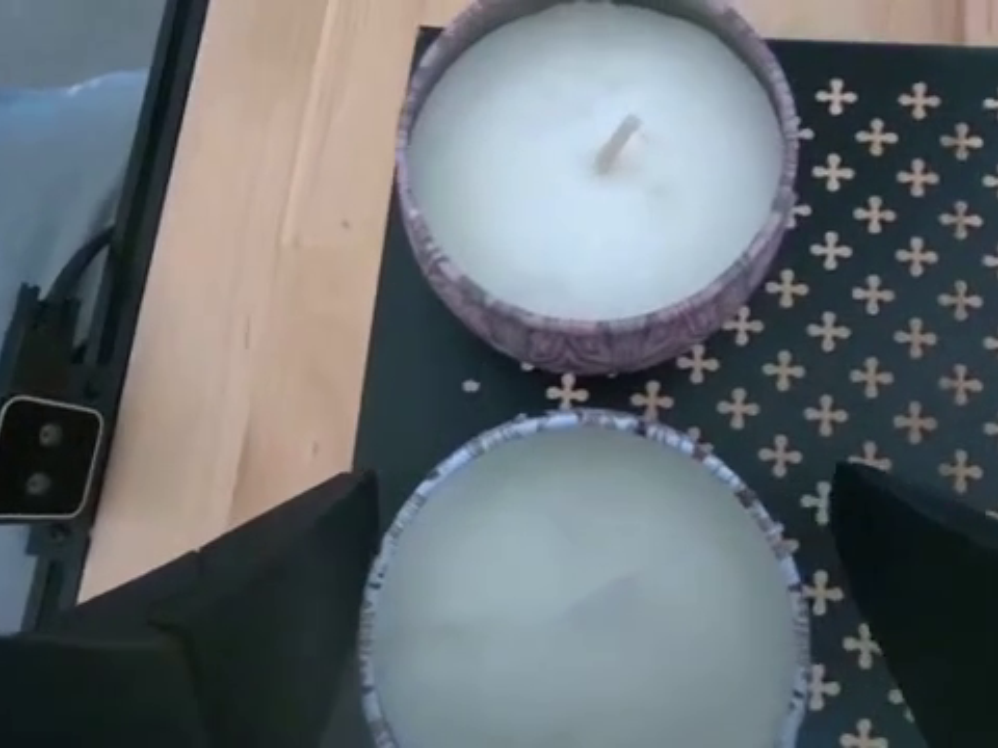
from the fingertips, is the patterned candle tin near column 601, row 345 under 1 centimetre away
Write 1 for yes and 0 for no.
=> 0
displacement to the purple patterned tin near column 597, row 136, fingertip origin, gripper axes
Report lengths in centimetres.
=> left 0 centimetres, up 5 centimetres and forward 1 centimetre
